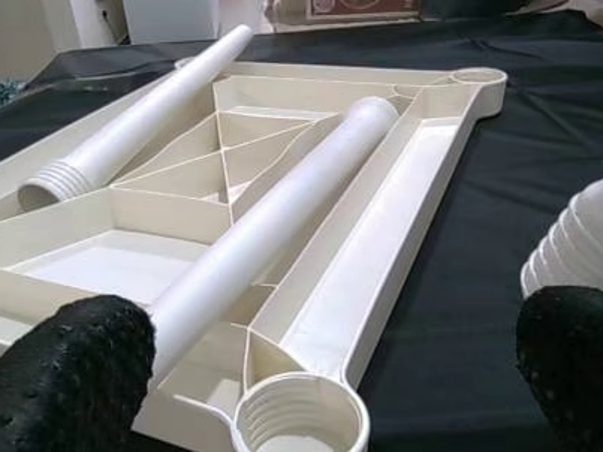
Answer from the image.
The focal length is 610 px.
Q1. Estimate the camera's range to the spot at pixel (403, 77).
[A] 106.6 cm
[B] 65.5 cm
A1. [B]

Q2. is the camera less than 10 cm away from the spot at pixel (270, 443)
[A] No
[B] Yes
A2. [A]

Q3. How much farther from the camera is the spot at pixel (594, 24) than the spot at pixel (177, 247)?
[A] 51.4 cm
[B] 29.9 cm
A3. [A]

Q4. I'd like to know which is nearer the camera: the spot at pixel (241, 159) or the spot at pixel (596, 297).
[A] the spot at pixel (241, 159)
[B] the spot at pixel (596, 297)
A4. [B]

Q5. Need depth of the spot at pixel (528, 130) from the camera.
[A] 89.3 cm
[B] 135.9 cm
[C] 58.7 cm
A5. [C]

